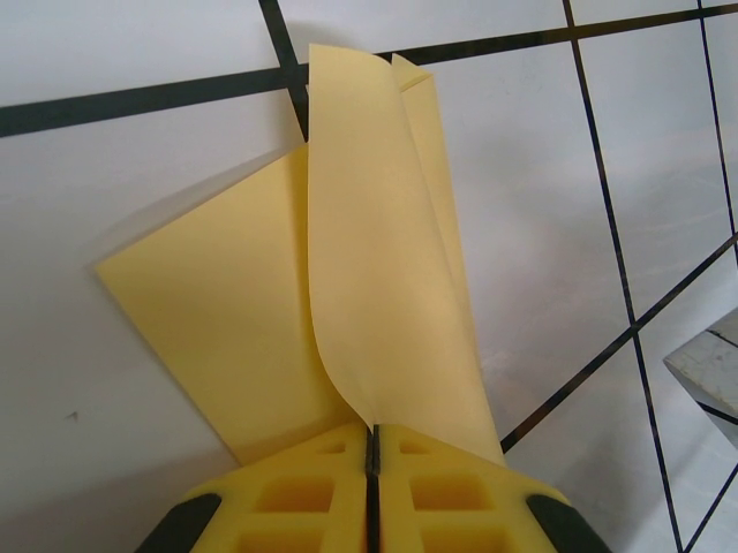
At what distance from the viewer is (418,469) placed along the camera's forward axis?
7.1 centimetres

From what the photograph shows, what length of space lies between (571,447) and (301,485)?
3.96 inches

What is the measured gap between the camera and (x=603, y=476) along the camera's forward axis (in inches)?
5.83

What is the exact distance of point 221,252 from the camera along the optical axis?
0.262ft

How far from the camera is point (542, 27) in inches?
5.15

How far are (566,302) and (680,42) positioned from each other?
0.423ft

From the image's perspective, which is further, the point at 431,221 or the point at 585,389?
the point at 585,389

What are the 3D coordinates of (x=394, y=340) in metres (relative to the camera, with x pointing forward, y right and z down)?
(0.090, 0.006, 0.012)

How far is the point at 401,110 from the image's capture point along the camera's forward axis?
93 millimetres

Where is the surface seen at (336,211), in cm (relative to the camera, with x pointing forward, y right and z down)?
(8.6, -0.6, -1.3)

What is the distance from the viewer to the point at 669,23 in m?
0.175

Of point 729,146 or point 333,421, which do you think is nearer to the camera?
point 333,421

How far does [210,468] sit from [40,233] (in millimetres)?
46

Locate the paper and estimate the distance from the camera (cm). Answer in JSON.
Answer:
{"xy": [231, 333], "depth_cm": 8.1}

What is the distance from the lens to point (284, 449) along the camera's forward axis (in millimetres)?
78

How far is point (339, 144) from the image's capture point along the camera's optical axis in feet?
0.281

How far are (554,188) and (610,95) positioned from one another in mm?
47

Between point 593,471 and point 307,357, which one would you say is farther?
point 593,471
